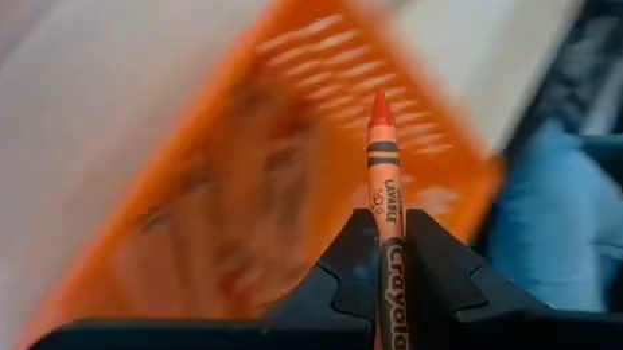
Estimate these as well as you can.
What's the distance from my viewpoint to point column 583, row 16? Answer in inches.
approx. 11.1 in
Say whether point column 536, row 54 sits closer to the lens than point column 409, row 162 does.
nope
Report the depth value at point column 485, row 2. Answer in inches.
approx. 9.5 in
Which is nearest the camera out of point column 487, row 11 and point column 115, row 201?
point column 115, row 201
Taking depth into account, what's the distance between point column 485, row 2 and point column 409, row 162? Answer in inches.
approx. 5.0 in
At what distance from the camera does point column 211, row 163 appear? Answer in inches.
approx. 6.5 in
